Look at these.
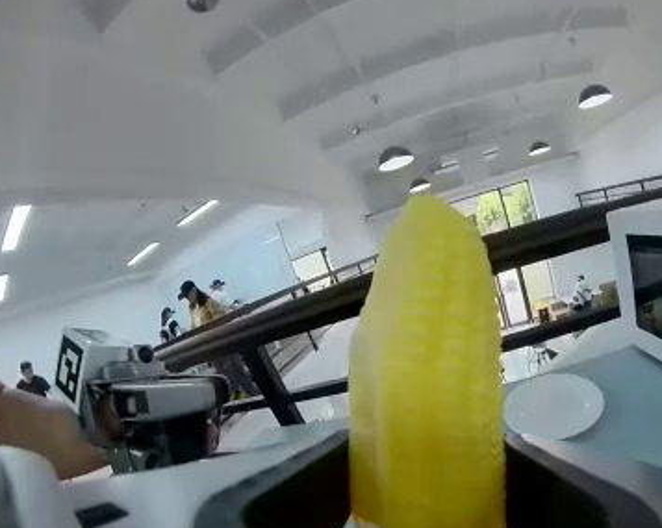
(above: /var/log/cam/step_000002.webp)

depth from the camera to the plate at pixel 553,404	0.28 metres.
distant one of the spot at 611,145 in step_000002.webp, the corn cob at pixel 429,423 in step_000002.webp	The spot at 611,145 in step_000002.webp.
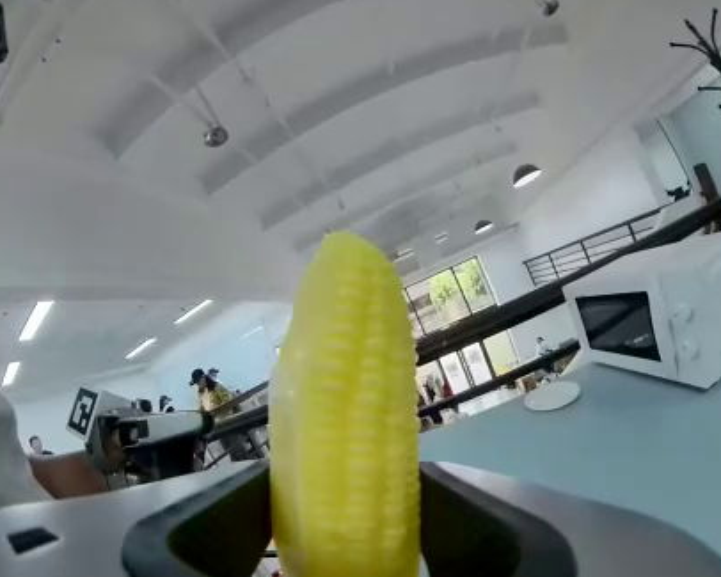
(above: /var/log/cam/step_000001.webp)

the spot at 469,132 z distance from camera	4.46 metres.
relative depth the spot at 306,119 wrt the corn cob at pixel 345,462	3.03 metres.
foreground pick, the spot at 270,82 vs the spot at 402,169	The spot at 270,82.
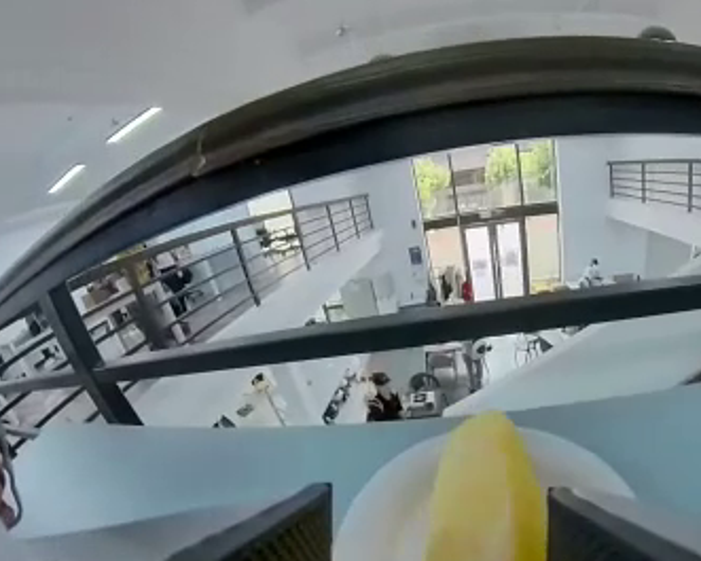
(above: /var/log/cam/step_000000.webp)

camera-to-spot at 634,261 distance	5.65 metres.
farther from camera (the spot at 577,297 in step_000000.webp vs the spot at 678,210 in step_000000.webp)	The spot at 678,210 in step_000000.webp.
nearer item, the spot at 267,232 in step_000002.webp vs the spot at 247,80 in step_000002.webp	The spot at 247,80 in step_000002.webp.
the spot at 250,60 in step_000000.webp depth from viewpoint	3.70 metres.
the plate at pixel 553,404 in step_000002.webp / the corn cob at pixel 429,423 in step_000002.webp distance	0.39 metres.
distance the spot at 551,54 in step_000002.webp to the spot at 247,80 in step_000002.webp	4.72 metres.
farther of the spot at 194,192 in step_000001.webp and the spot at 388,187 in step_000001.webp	The spot at 388,187 in step_000001.webp.
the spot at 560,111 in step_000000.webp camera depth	0.20 metres.
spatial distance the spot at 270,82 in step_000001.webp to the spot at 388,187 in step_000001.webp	3.29 metres.
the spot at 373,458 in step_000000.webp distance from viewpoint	0.20 metres.
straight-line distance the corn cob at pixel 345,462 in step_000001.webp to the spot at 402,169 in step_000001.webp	5.46 metres.
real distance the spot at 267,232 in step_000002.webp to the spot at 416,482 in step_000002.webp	5.83 metres.
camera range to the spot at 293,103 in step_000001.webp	2.83 metres.
